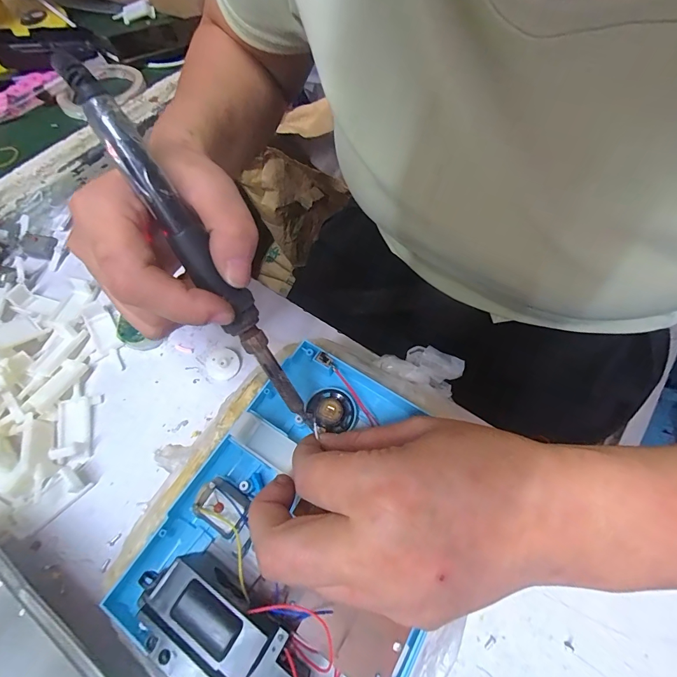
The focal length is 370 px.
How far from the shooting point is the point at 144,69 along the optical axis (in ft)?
1.483

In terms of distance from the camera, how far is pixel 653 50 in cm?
13.5

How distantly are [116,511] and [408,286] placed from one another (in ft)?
0.978

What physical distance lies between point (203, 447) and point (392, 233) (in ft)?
0.624

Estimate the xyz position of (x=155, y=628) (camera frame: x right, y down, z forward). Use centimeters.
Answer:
(-8.1, 12.9, 17.2)

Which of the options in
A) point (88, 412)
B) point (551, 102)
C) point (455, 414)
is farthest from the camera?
point (88, 412)

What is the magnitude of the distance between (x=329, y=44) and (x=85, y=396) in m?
0.276

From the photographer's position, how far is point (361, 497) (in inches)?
5.58

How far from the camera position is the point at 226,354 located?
274 mm

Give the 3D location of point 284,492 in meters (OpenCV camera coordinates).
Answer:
(-0.025, 0.072, 0.179)

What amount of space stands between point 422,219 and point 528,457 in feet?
0.481

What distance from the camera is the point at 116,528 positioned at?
0.762ft

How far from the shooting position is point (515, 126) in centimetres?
17.5

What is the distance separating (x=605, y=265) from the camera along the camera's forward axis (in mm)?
187

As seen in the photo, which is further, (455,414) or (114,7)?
(114,7)

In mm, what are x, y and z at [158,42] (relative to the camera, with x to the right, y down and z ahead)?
(-277, -458, 551)

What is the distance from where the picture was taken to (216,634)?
0.151 meters

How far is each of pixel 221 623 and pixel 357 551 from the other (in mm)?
66

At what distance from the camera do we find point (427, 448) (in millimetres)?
149

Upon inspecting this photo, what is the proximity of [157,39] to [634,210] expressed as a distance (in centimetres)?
69.3

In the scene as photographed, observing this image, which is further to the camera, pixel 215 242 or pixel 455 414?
pixel 455 414

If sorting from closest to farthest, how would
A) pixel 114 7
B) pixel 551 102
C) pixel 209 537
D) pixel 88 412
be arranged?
pixel 551 102 → pixel 209 537 → pixel 88 412 → pixel 114 7

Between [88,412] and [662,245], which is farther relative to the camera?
[88,412]
